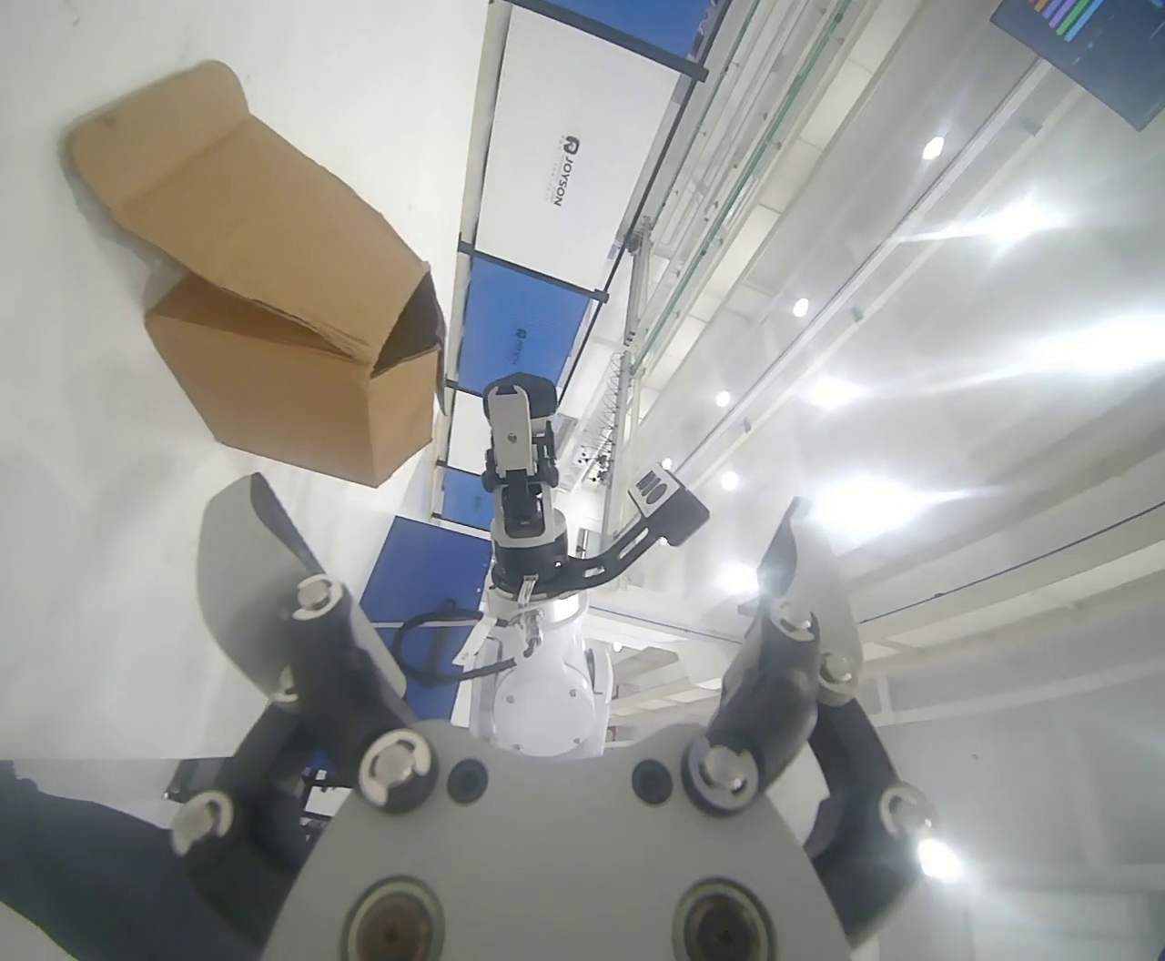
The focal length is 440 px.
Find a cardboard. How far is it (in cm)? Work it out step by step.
Position in the image: (301, 331)
Edge pixels: (159, 351), (374, 209)
Size in the image = √((374 - 159)² + (351 - 209)²) = 258 px
Actual size ≈ 9.9 cm
Distance from the camera = focal length · actual size / size in the image = 440 · 9.9 / 258 = 16.9 cm
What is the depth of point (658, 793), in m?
0.060
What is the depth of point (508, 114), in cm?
248.9
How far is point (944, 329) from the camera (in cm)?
374.4
